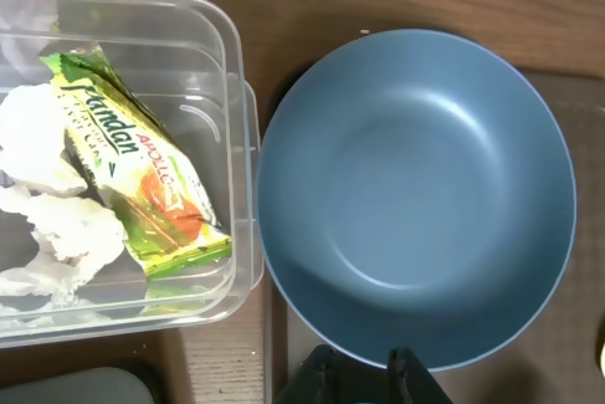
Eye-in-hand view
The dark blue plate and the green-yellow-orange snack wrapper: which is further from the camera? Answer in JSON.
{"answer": "dark blue plate"}
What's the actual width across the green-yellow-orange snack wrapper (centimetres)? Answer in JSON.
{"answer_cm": 5.0}
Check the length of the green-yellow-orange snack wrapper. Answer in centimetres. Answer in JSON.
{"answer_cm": 12.3}
